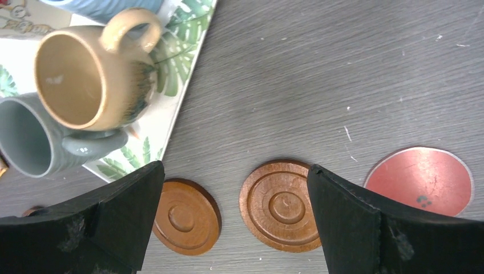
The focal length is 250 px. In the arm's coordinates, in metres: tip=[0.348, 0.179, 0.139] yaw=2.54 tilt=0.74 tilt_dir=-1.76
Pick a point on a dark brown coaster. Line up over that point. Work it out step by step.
Dark brown coaster: pixel (274, 205)
Going straight down, the gripper lands at: (276, 134)
Gap right in the image ≈ 0.002 m
Gap up in the image ≈ -0.080 m
Image right, in the arm's axes = (cos(yaw), sin(yaw)) = (cos(2.54), sin(2.54)) = (-0.824, 0.566)
Image up, in the arm's axes = (-sin(yaw), cos(yaw)) = (-0.566, -0.824)
Move = gap right · image right + gap up · image up = 0.002 · (-0.824, 0.566) + (-0.080) · (-0.566, -0.824) = (0.044, 0.067) m
Goal = tip + move = (0.348, 0.179) + (0.044, 0.067) = (0.392, 0.246) m
Length of the move = √(0.044² + 0.067²) = 0.080 m
Lined up to begin with (within 0.02 m)? 0.080 ≥ 0.02, so no
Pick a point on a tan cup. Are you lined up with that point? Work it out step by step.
Tan cup: pixel (88, 65)
Going straight down, the gripper lands at: (276, 134)
Gap right in the image ≈ -0.189 m
Gap up in the image ≈ 0.074 m
Image right, in the arm's axes = (cos(yaw), sin(yaw)) = (cos(2.54), sin(2.54)) = (-0.824, 0.566)
Image up, in the arm's axes = (-sin(yaw), cos(yaw)) = (-0.566, -0.824)
Move = gap right · image right + gap up · image up = -0.189 · (-0.824, 0.566) + 0.074 · (-0.566, -0.824) = (0.114, -0.168) m
Goal = tip + move = (0.348, 0.179) + (0.114, -0.168) = (0.462, 0.011) m
Length of the move = √(0.114² + (-0.168)²) = 0.203 m
Lined up (within 0.02 m)? 0.203 ≥ 0.02, so no
